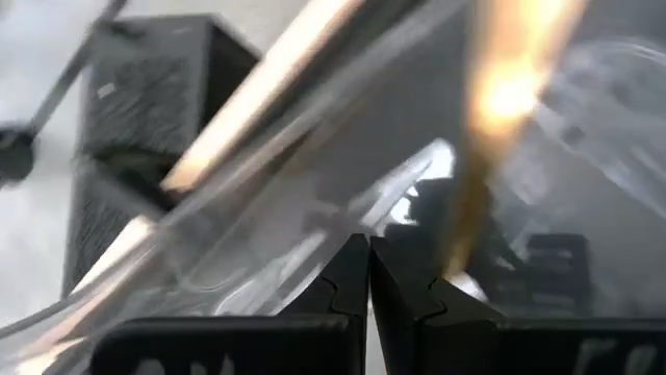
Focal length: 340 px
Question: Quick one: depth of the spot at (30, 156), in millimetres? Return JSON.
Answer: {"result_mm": 1427}

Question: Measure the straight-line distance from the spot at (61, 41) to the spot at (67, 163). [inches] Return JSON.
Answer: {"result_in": 20.3}

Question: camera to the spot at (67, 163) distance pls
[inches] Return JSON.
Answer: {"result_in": 54.8}

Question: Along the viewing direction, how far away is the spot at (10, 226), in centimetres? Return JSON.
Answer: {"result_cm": 148.8}

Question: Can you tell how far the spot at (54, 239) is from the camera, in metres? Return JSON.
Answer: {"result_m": 1.410}

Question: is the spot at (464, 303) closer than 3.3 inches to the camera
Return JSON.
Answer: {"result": true}

